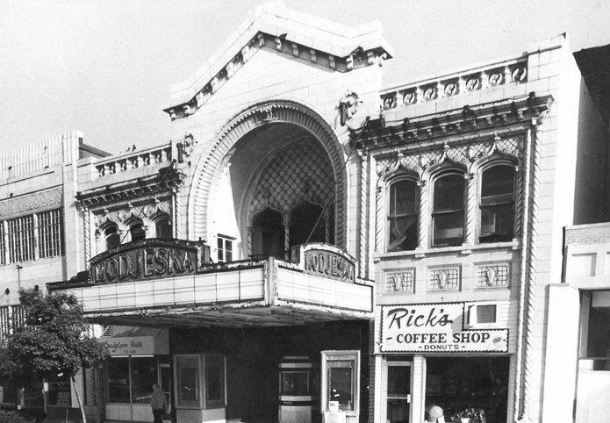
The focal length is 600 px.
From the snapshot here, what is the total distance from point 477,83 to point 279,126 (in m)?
6.49

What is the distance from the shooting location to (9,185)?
86.2ft

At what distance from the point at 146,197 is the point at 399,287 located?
10223mm

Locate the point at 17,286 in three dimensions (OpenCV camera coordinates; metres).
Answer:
(-12.42, 3.24, 25.62)

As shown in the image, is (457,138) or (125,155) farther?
(125,155)

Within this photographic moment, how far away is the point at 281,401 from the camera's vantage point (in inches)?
725

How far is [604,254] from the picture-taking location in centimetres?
1437

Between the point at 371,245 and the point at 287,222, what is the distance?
13.7 feet

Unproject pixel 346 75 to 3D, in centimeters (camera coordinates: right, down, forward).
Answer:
(121, -400, 1763)

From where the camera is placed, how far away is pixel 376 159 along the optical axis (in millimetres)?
17131

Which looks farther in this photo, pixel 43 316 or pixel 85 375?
pixel 85 375

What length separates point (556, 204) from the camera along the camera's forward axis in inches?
573

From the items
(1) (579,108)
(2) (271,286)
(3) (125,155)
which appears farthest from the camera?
(3) (125,155)

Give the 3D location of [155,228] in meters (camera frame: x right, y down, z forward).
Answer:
(-5.41, 0.62, 21.61)

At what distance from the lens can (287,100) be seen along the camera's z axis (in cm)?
1852

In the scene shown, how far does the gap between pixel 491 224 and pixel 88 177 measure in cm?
1572

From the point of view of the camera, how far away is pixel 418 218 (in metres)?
16.5

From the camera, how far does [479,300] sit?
1526 centimetres

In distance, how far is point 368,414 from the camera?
655 inches

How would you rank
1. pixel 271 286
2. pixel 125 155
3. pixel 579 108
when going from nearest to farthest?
1. pixel 271 286
2. pixel 579 108
3. pixel 125 155

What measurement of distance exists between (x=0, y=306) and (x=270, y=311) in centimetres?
1723

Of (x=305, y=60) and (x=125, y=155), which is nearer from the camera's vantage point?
(x=305, y=60)

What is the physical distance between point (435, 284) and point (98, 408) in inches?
559
